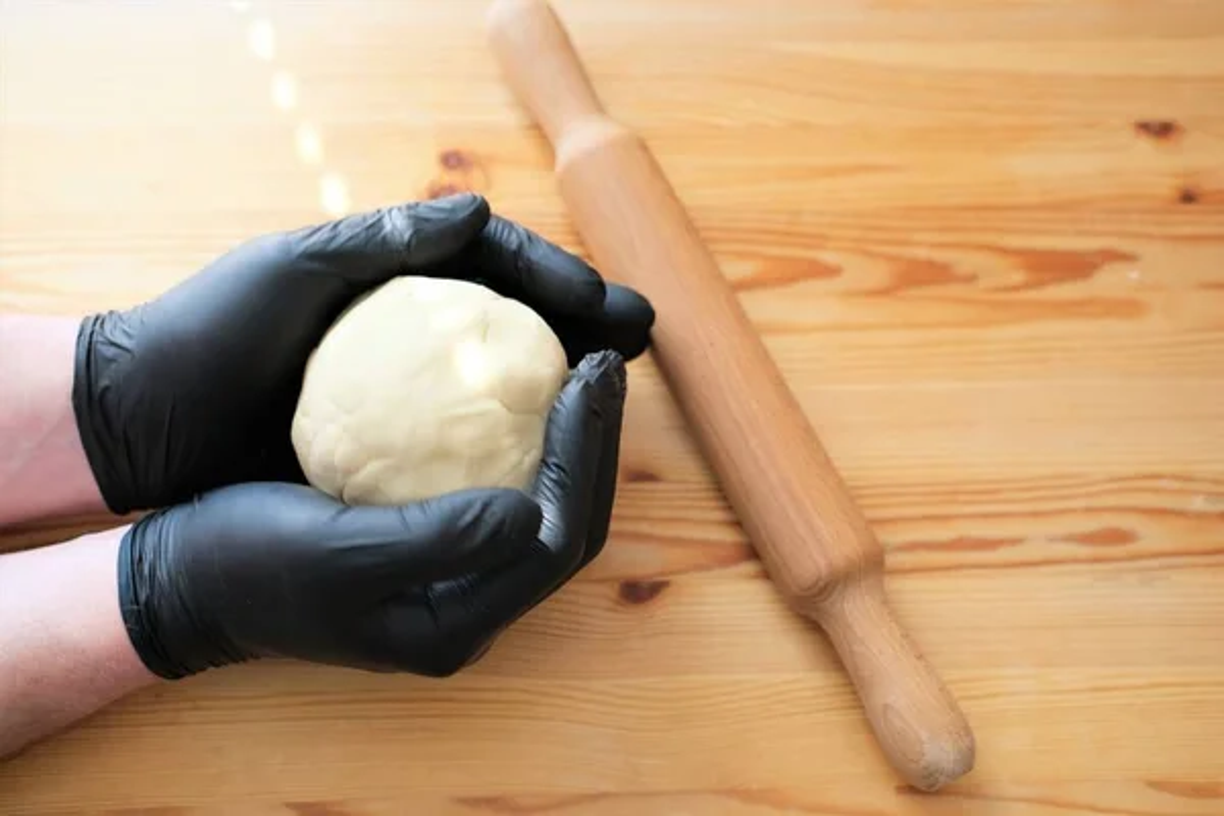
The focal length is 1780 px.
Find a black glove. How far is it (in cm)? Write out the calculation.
Location: (266, 333)
Opposite edges: (78, 419), (555, 247)
Size in the image = √((555 - 78)² + (419 - 247)²) = 507 px
Real size ≈ 18.6 cm
Distance from the camera = focal length × real size / size in the image = 1780 × 18.6 / 507 = 65.3 cm
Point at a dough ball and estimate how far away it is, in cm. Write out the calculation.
Location: (427, 394)
Opposite edges: (294, 441), (562, 347)
Size in the image = √((562 - 294)² + (441 - 347)²) = 284 px
Real size ≈ 9.7 cm
Distance from the camera = focal length × real size / size in the image = 1780 × 9.7 / 284 = 60.8 cm
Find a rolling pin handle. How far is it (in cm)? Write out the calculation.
Location: (896, 686)
Opposite edges: (839, 588), (951, 780)
Size in the image = √((951 - 839)² + (780 - 588)²) = 222 px
Real size ≈ 8.1 cm
Distance from the camera = focal length × real size / size in the image = 1780 × 8.1 / 222 = 64.9 cm
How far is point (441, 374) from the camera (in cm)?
60.2
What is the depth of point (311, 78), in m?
0.76
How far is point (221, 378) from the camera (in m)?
0.64
